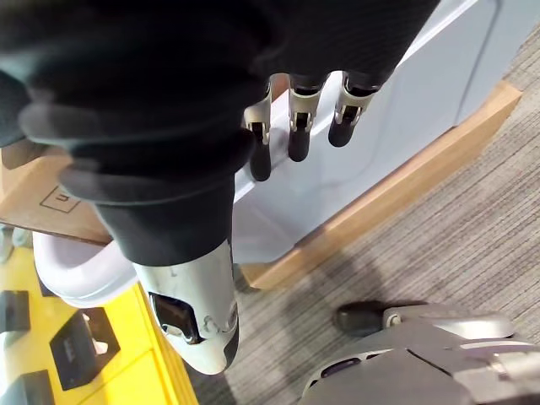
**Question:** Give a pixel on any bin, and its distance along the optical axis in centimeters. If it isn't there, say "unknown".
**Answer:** (405, 127), 29 cm

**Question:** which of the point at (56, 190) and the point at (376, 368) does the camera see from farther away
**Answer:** The point at (376, 368)

